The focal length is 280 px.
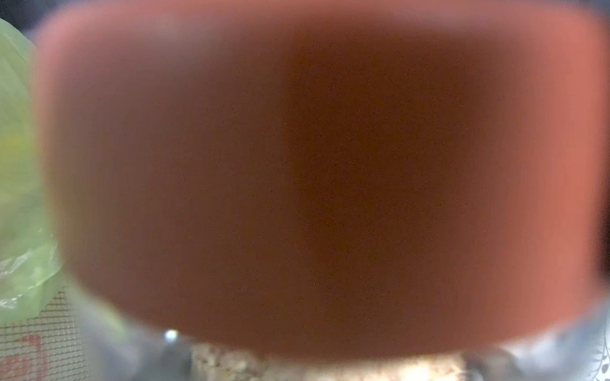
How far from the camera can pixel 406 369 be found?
4.6cm

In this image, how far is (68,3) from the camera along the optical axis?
469 mm

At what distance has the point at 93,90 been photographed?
0.050m

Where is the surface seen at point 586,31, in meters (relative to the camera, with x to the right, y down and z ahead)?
(0.062, -0.033, 0.054)

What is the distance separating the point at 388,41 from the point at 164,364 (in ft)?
0.202

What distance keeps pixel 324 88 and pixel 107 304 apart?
0.178 ft

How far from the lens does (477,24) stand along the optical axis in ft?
0.130

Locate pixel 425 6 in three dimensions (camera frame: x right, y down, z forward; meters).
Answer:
(0.018, -0.026, 0.040)

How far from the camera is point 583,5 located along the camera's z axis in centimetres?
38.1

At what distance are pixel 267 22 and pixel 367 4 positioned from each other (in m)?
0.015

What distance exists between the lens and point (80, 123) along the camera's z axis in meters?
0.053

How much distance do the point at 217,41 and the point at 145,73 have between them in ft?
0.042

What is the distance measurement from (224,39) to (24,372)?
243mm

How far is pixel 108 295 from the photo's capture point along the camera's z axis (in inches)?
2.20

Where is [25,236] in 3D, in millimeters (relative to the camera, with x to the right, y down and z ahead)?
(-137, 21, 153)

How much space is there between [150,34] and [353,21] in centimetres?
3.1

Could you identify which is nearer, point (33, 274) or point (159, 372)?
point (159, 372)

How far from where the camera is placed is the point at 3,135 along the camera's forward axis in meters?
0.159

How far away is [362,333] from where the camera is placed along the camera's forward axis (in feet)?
0.148

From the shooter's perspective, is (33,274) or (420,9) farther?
(33,274)

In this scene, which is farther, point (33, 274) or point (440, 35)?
point (33, 274)
